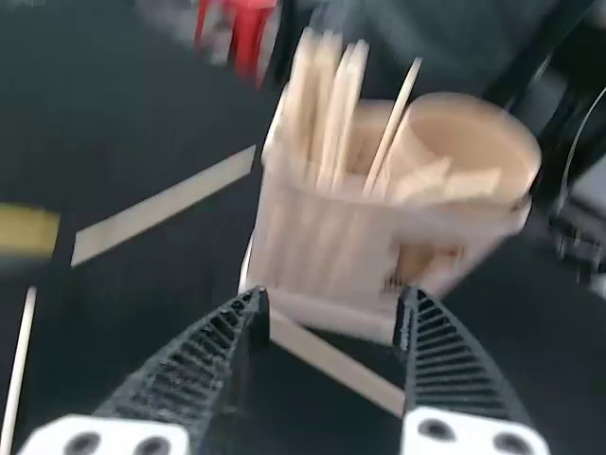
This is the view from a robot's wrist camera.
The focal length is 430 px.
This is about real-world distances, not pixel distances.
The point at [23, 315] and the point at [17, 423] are 0.069 m apart.
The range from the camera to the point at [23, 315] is 0.288 m.
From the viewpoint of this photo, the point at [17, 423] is 0.254 m away.
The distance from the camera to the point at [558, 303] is 0.394 m.
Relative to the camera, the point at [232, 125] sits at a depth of 0.428 m.
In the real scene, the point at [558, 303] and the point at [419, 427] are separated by 0.387 m, point to point.
